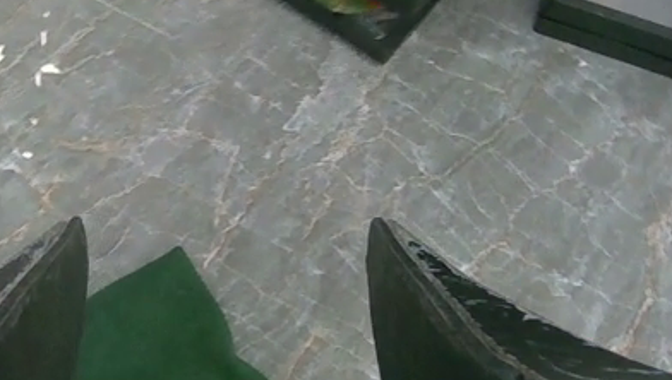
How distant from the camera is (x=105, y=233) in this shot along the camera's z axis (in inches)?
10.81

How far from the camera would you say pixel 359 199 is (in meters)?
0.298

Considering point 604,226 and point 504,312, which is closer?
point 504,312

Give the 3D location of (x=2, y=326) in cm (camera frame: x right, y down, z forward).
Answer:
(-4.2, 1.7, 8.9)

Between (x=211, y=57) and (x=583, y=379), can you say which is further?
(x=211, y=57)

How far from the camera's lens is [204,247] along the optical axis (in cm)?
27.9

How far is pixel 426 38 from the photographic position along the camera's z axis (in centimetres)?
33.9

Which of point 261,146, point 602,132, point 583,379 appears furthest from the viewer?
point 602,132

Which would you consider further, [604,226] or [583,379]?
[604,226]

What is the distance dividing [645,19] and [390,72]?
11.1 cm

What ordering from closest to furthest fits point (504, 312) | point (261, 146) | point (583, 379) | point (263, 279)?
point (583, 379), point (504, 312), point (263, 279), point (261, 146)

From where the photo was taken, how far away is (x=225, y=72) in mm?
315

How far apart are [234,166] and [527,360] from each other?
0.725 ft

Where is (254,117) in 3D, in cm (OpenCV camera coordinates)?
(-3.5, -3.1, 30.7)

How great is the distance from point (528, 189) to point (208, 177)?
5.09 inches

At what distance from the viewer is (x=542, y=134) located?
0.325 meters

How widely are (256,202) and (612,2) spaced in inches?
7.79

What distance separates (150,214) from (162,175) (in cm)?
1.8

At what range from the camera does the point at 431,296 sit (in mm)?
106

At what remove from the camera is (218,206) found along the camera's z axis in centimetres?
28.7

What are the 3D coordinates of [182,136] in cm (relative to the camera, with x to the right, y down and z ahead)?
(-6.3, -2.2, 29.8)

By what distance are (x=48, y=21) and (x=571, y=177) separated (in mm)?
233

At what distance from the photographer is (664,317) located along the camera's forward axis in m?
0.296
